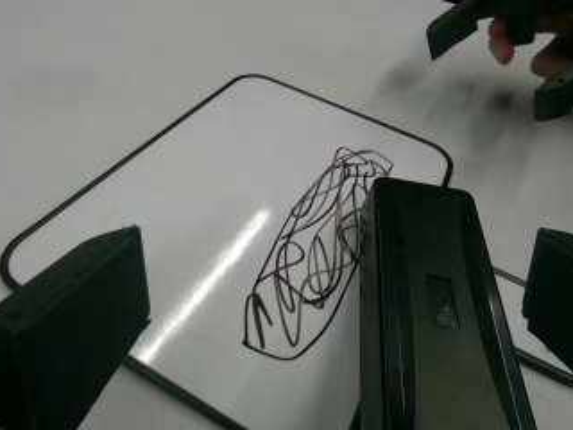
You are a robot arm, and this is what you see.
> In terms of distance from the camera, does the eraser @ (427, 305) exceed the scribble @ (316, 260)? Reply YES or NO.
NO
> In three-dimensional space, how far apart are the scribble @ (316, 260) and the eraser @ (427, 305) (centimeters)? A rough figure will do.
6 centimeters
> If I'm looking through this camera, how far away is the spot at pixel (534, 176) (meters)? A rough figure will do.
0.25 meters
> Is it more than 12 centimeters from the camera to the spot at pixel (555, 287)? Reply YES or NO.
NO
